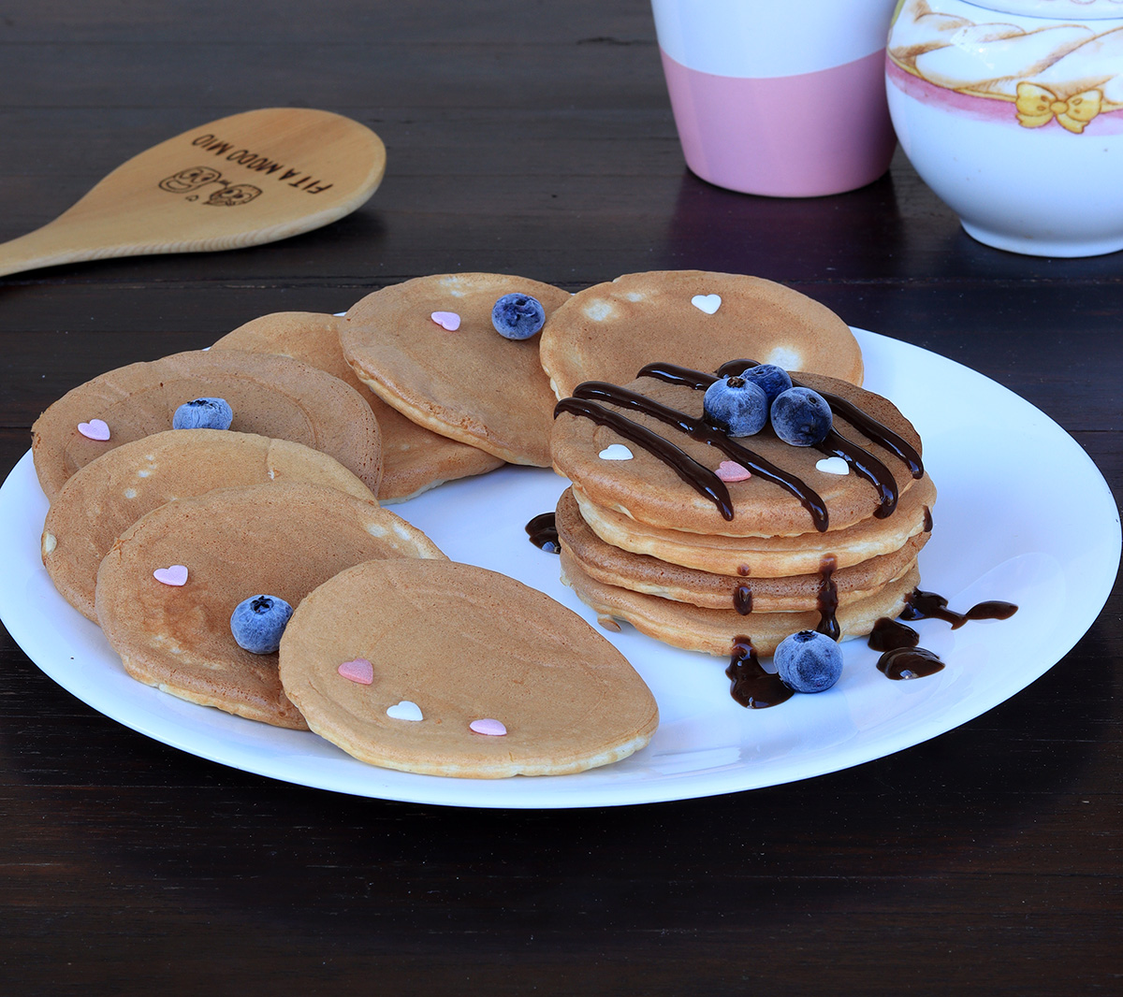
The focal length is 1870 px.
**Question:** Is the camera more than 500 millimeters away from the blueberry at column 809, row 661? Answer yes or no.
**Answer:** No.

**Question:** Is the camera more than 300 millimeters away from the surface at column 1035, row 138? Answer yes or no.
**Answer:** Yes.

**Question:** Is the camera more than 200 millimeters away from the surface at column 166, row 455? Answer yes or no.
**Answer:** Yes.

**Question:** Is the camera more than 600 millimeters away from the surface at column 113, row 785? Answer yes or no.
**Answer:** No.

